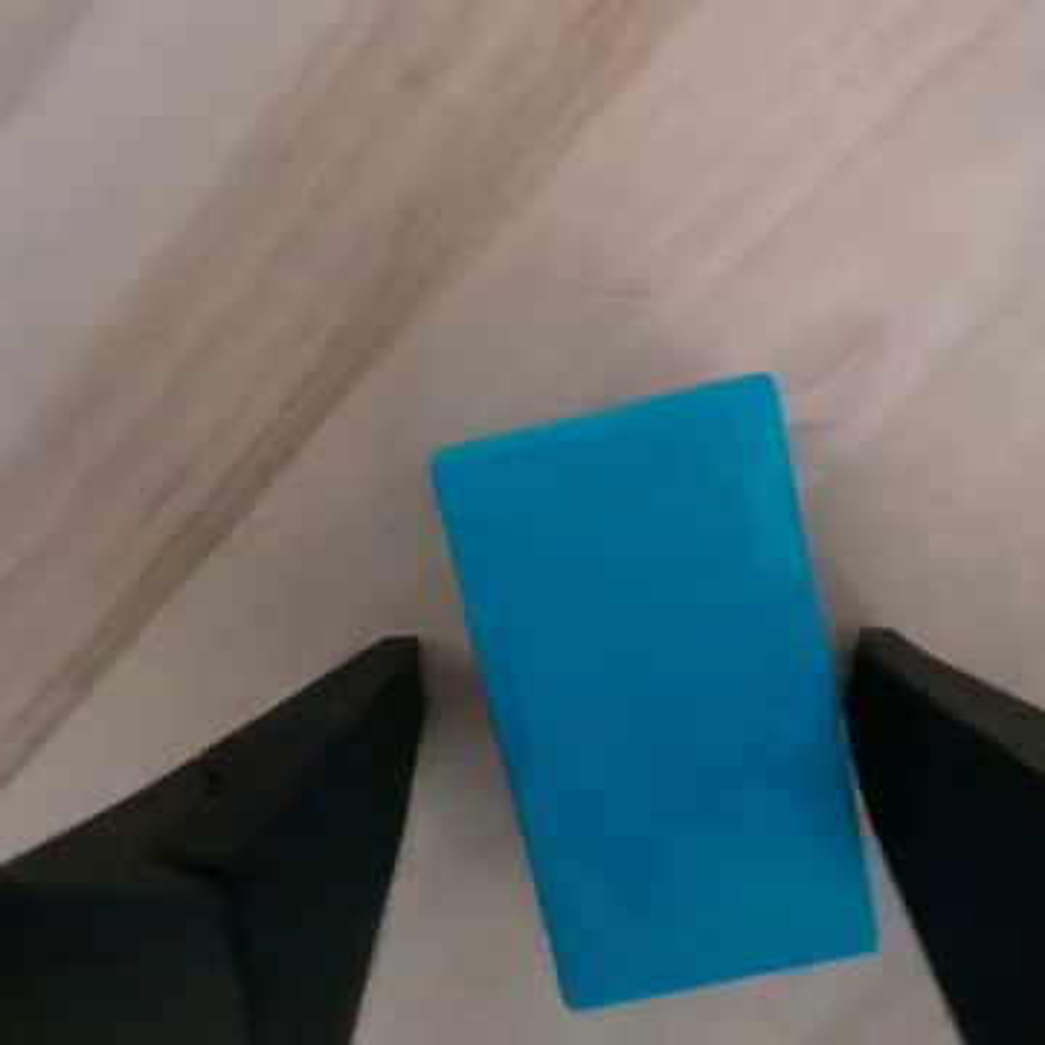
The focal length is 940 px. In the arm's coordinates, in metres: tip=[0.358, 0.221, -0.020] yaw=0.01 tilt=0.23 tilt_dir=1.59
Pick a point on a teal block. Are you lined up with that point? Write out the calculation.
Teal block: at (642, 683)
Where the gripper would land: (644, 676)
Offset right in the picture ≈ -0.003 m
Offset up in the picture ≈ 0.007 m
Picture right, in the arm's axes = (cos(yaw), sin(yaw)) = (cos(0.01), sin(0.01)) = (1.000, 0.010)
Picture up, in the arm's axes = (-sin(yaw), cos(yaw)) = (-0.010, 1.000)
Move = offset right × picture right + offset up × picture up = -0.003 × (1.000, 0.010) + 0.007 × (-0.010, 1.000) = (-0.003, 0.007) m
Target = tip + move = (0.358, 0.221) + (-0.003, 0.007) = (0.355, 0.228) m
Length of the move = √((-0.003)² + 0.007²) = 0.008 m
Lined up (within 0.02 m)? 0.008 < 0.02, so yes
